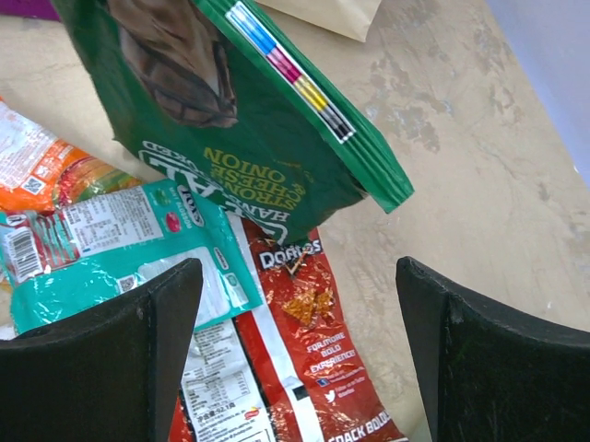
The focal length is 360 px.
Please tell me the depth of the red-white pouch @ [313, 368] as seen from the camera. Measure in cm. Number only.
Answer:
29
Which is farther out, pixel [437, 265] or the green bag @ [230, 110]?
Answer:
pixel [437, 265]
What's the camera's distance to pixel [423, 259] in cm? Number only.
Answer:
38
